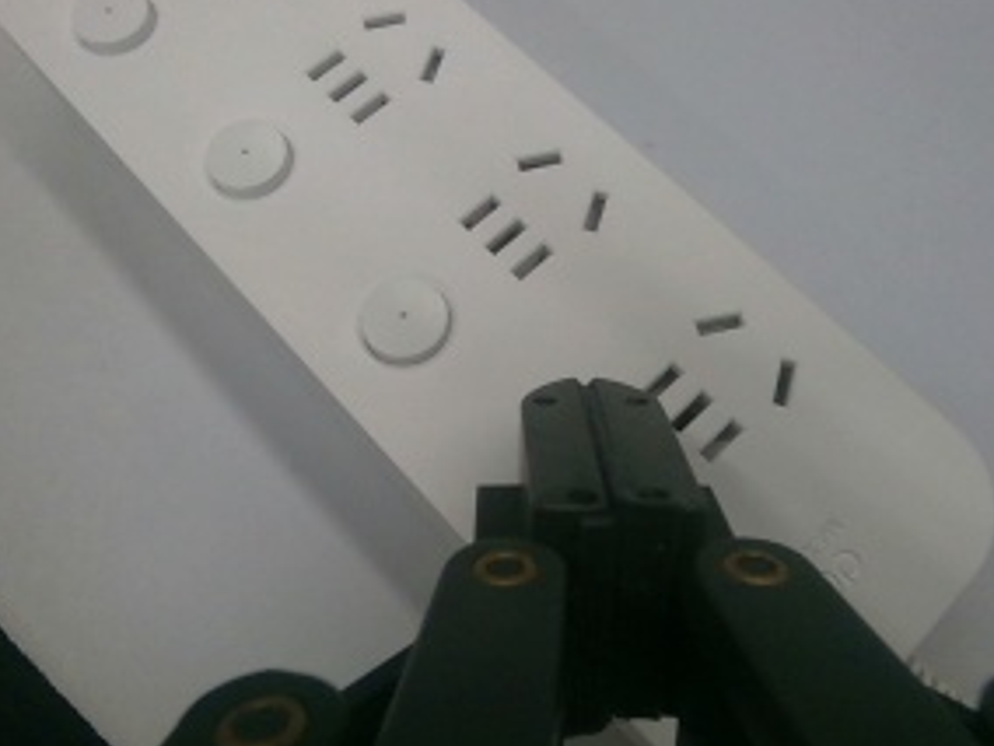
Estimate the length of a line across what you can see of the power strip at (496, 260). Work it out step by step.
Real span ≈ 6.7 cm
Edge pixels: (355, 423), (610, 130)
Apparent span = √((610 − 355)² + (423 − 130)²) = 388 px
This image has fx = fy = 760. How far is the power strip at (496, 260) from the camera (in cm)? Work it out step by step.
Depth = focal length × real span ÷ apparent span = 760 × 6.7 ÷ 388 = 13.1 cm
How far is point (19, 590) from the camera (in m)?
0.142
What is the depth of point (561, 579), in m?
0.070
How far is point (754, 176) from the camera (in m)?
0.167
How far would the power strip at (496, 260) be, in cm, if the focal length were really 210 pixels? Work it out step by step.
Depth = focal length × real span ÷ apparent span = 210 × 6.7 ÷ 388 = 3.6 cm
